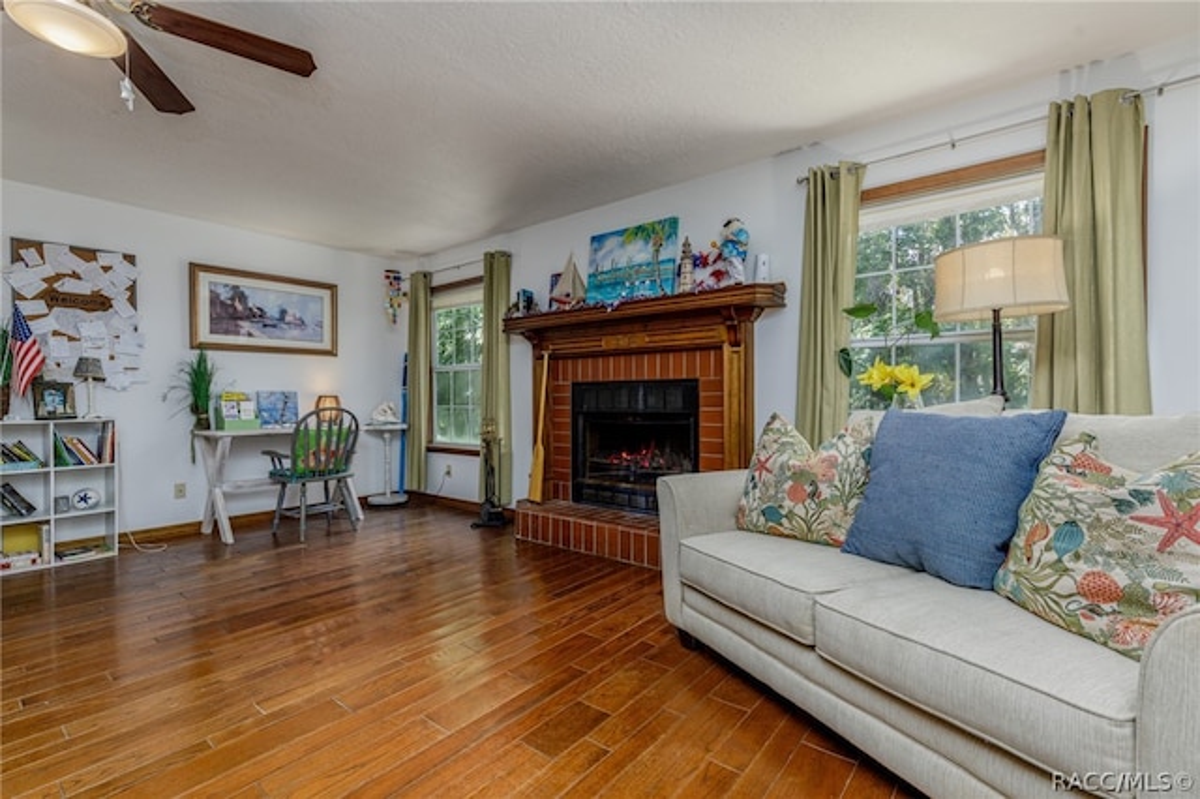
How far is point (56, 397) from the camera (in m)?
3.578
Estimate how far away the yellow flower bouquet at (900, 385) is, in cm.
252.1
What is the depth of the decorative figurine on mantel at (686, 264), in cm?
352.7
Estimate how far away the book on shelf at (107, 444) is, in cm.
372.7
